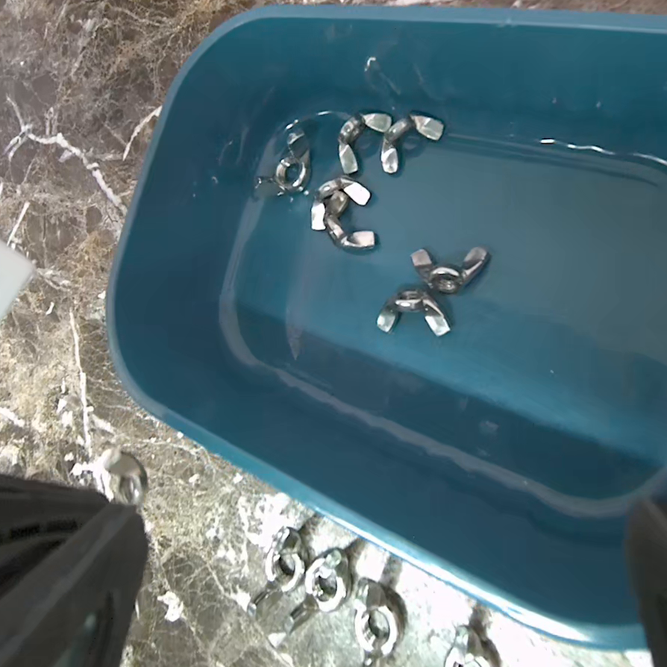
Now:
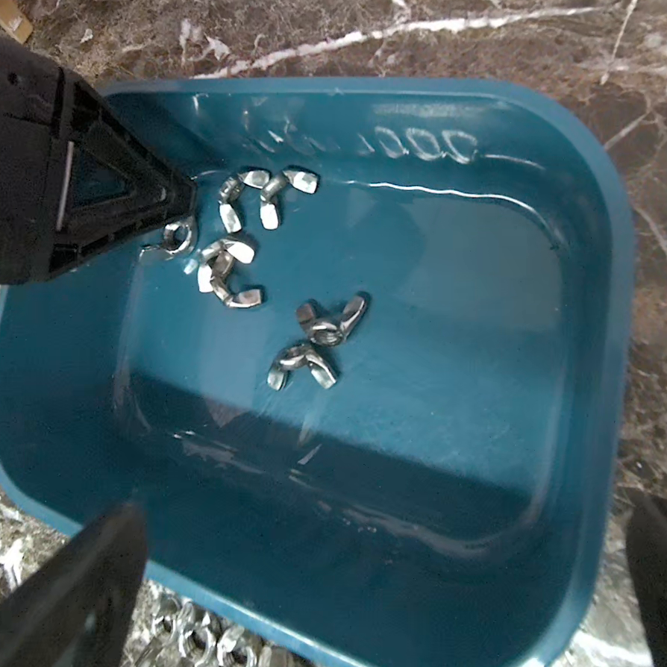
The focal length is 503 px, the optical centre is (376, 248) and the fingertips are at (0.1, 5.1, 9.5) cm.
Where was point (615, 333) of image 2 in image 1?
out of view
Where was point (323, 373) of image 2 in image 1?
[438, 319]
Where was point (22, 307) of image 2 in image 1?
[147, 217]
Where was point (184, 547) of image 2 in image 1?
[293, 460]
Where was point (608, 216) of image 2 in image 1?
out of view
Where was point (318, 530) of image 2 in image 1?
[422, 468]
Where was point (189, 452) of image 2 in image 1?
[289, 384]
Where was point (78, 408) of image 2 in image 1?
[190, 326]
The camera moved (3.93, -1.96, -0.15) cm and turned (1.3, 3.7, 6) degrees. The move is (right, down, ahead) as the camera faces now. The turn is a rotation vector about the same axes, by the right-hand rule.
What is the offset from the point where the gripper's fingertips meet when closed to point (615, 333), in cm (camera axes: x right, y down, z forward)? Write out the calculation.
Match in image 1: out of view, so can't triangulate
Depth: about 13.0 cm
Right of the camera: about 6.2 cm
Down from the camera: about 2.0 cm
Offset = (right, down, depth) - fingertips = (6.2, 2.0, 13.0) - (0.1, 5.1, 9.5) = (6.1, -3.1, 3.5) cm
Is that point where the fingertips would close? no
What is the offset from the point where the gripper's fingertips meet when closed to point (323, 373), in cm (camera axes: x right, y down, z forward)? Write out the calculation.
Match in image 1: (438, 319)
Lens distortion: small
Without the rotation = (438, 319) rotated by (-1.3, -3.7, -6) degrees = (413, 325)
Parallax in x = 413 - 323 = 90 px
Pixels from centre = 413 - 376 = 37 px
Depth = (focal length * move right - pixels from centre * move ahead) / parallax = (503 * 3.93 - 37 * (-0.15)) / 90 = (1976.79 - (-5.55)) / 90 = 1982.34 / 90 = 22.0 cm
Right of the camera: about -2.3 cm
Down from the camera: about 5.1 cm
Offset = (right, down, depth) - fingertips = (-2.3, 5.1, 22.0) - (0.1, 5.1, 9.5) = (-2.4, 0.0, 12.5) cm
Is that point where the fingertips would close? no
